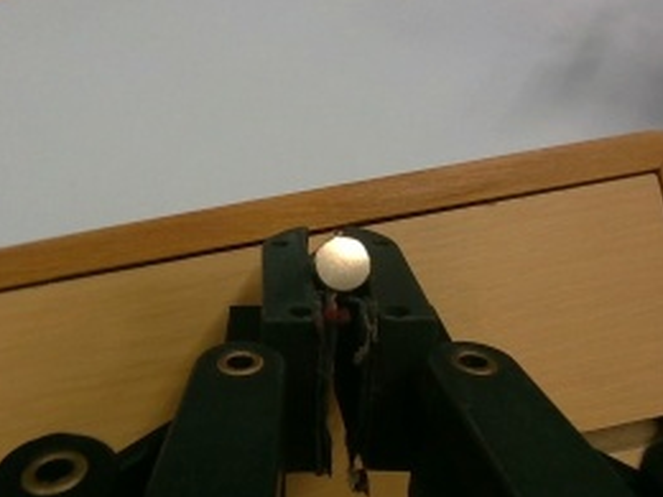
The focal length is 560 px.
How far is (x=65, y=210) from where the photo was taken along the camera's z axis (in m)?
0.236

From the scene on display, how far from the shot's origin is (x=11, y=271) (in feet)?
0.338

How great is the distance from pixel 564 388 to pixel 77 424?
99mm

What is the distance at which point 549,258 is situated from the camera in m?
0.125

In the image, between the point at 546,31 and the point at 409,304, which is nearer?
the point at 409,304

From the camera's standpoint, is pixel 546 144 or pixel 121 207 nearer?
pixel 121 207

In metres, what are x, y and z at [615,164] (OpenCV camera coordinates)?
(0.064, -0.019, 0.132)

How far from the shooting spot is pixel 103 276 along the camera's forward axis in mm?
110

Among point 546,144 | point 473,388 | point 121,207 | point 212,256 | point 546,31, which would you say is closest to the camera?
point 473,388

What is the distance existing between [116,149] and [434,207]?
0.197 metres

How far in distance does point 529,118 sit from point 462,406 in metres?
0.276

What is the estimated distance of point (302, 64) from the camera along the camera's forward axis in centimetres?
33.1

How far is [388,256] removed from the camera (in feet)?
0.308

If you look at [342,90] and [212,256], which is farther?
[342,90]

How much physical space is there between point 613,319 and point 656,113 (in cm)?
24.8

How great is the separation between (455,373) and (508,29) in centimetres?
35.9

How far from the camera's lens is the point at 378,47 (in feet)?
1.148

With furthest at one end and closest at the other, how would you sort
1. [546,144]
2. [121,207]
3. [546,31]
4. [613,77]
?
[546,31] → [613,77] → [546,144] → [121,207]

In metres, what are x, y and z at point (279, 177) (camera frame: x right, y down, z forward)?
(-0.025, -0.034, 0.262)

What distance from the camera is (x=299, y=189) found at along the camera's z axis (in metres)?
0.258

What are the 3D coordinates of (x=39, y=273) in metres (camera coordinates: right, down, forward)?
(-0.059, 0.005, 0.105)

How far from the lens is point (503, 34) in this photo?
1.217 ft

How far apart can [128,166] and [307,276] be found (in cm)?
20.1
